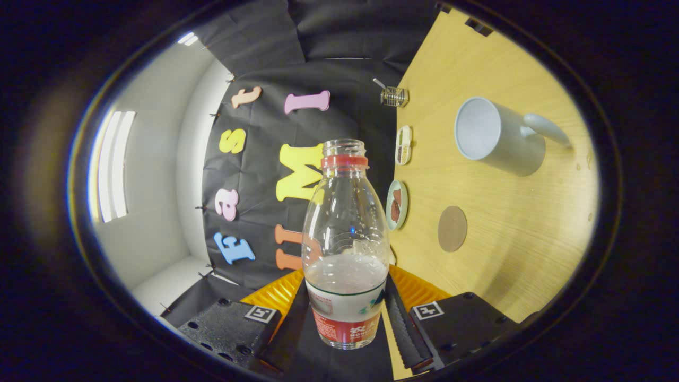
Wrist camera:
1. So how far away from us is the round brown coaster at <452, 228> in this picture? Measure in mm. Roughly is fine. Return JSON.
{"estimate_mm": 278}
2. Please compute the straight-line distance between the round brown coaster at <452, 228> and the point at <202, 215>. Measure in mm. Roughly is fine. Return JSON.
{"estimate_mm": 1537}
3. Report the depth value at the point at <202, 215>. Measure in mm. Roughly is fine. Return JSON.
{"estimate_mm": 1038}
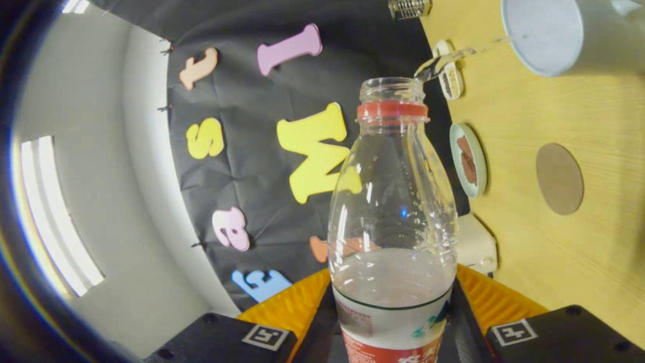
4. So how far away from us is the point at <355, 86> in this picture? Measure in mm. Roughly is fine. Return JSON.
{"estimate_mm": 798}
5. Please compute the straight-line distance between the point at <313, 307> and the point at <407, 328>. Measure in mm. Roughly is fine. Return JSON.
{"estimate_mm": 42}
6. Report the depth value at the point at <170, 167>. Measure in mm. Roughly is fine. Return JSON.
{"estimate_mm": 1303}
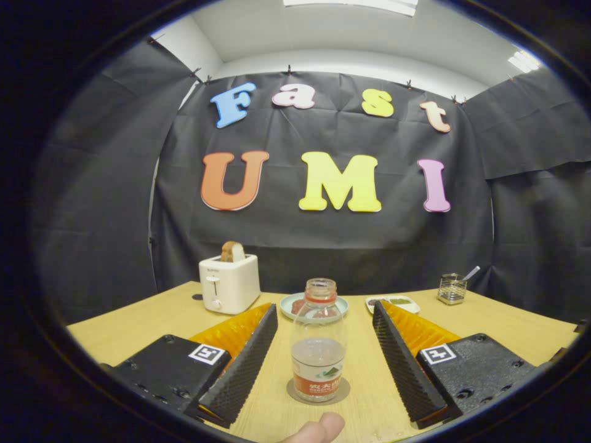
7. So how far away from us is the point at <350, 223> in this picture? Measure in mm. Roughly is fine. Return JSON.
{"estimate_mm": 760}
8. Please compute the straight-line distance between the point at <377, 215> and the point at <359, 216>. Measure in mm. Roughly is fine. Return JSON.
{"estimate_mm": 73}
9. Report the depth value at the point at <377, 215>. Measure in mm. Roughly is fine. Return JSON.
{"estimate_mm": 761}
